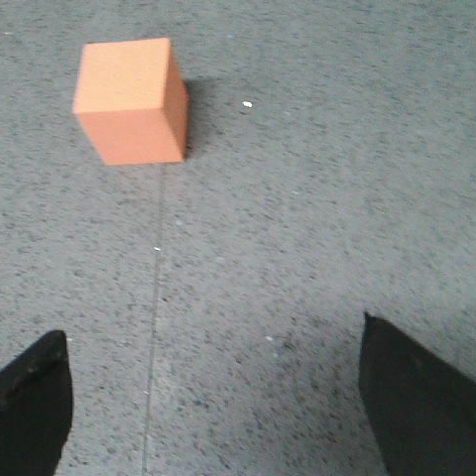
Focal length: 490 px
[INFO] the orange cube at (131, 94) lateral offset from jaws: left by 5.3 centimeters
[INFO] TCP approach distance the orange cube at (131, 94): 22.9 centimeters
